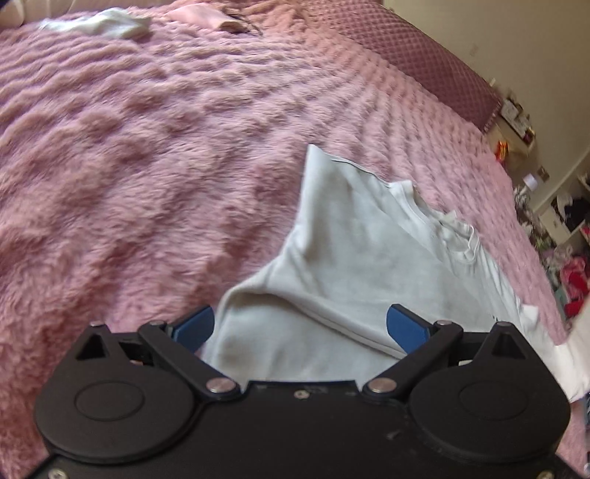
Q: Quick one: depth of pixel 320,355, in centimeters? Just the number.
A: 19.8
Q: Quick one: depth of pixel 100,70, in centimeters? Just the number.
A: 26.3
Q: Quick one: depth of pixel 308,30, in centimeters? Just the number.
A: 112.4
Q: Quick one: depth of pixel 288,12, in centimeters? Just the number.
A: 108.2
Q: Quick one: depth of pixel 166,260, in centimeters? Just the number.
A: 18.4
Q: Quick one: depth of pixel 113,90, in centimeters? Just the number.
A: 25.7
